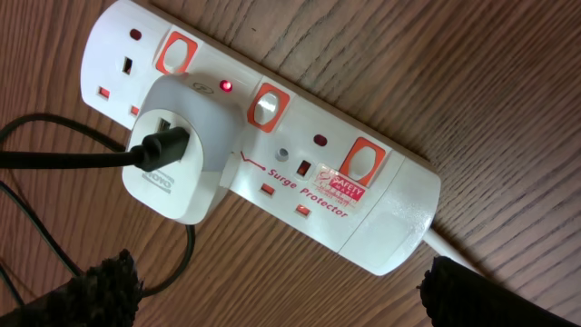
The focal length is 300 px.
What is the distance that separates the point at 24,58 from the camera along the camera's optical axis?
0.201 meters

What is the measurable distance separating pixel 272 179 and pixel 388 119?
0.070 meters

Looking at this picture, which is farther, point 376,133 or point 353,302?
point 353,302

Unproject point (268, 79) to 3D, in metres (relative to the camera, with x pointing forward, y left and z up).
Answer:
(0.147, 0.010, 0.041)

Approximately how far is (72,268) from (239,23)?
0.874ft

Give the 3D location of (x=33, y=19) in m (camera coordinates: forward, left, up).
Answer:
(0.189, 0.165, 0.092)

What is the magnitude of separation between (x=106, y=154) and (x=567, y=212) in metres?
0.213

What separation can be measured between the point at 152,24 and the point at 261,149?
0.084 m

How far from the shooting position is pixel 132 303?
8.9 centimetres

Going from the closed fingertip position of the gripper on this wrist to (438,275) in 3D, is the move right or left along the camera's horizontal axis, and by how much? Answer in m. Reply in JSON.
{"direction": "right", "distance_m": 0.046}

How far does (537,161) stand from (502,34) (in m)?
0.065

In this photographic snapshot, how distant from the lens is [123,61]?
154 millimetres

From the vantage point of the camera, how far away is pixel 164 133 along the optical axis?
0.366 ft

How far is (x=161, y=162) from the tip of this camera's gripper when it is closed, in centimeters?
6.0

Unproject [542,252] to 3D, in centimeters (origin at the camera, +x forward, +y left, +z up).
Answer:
(16.1, -14.1, -5.0)

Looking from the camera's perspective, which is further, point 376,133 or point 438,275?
point 376,133

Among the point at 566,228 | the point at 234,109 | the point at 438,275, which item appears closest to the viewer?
the point at 438,275

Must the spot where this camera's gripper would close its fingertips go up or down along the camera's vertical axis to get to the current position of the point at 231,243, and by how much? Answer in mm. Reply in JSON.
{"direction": "down", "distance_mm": 24}

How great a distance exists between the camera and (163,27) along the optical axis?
0.485ft

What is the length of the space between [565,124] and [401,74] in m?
0.079

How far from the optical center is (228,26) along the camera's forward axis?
0.161 m

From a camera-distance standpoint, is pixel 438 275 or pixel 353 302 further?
pixel 353 302

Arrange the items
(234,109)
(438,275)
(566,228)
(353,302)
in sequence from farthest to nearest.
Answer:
(353,302), (566,228), (234,109), (438,275)

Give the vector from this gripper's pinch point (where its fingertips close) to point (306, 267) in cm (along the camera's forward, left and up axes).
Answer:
(11.0, -1.3, -3.9)

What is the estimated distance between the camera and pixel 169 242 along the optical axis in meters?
0.229

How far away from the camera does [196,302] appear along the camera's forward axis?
24.5 cm

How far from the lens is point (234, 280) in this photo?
22.6cm
